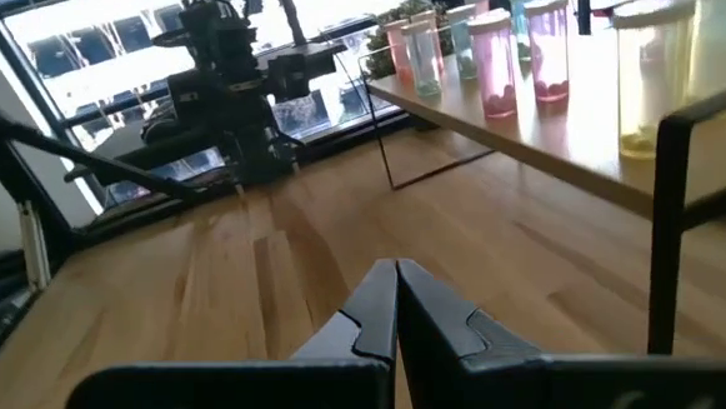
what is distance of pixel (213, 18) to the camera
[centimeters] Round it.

55 cm.

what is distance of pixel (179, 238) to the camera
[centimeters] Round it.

61 cm.

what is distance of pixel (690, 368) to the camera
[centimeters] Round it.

3 cm.

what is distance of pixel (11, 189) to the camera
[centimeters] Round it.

62 cm.

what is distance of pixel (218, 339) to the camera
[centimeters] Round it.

38 cm.

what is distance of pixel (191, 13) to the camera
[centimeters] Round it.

55 cm.

